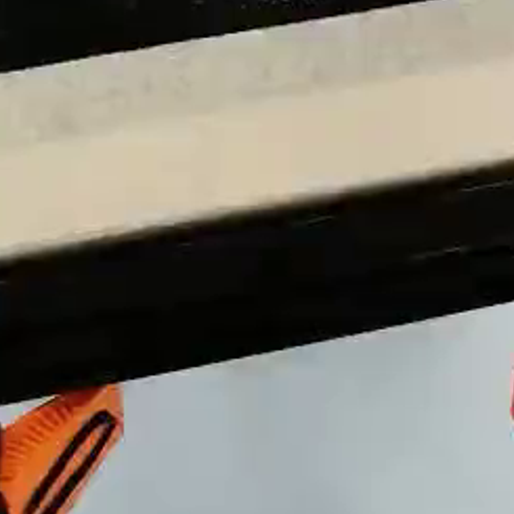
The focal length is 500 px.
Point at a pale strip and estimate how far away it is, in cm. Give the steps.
Location: (36, 160)
Edge pixels: (331, 18), (363, 185)
Apparent size = √((363 - 331)² + (185 - 18)²) = 170 px
Real size ≈ 5.1 cm
Depth = focal length · real size / apparent size = 500 · 5.1 / 170 = 15.0 cm
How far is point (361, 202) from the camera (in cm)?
14.8
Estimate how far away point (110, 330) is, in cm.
14.7
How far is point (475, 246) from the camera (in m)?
0.15
